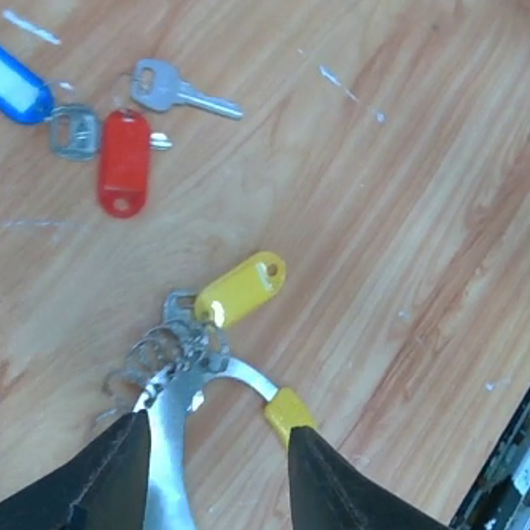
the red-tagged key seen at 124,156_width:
2.1 cm
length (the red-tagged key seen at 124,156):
4.8 cm
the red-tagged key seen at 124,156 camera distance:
27.3 cm
